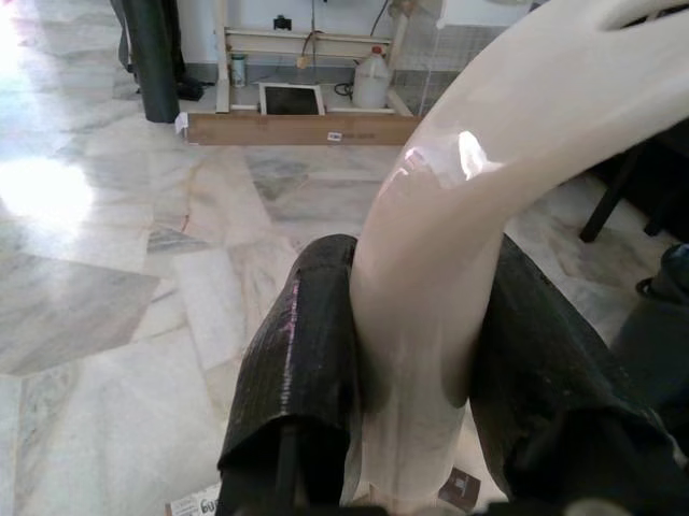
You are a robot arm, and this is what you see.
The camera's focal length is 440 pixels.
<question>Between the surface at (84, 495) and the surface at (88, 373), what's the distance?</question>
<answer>23.0 cm</answer>
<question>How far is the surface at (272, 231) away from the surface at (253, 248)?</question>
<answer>8.9 cm</answer>
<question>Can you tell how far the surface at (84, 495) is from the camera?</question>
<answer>69.1 cm</answer>
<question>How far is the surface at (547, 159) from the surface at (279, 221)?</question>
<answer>119.4 cm</answer>
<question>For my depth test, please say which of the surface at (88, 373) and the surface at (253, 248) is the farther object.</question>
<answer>the surface at (253, 248)</answer>
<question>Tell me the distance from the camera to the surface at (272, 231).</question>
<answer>121.7 cm</answer>
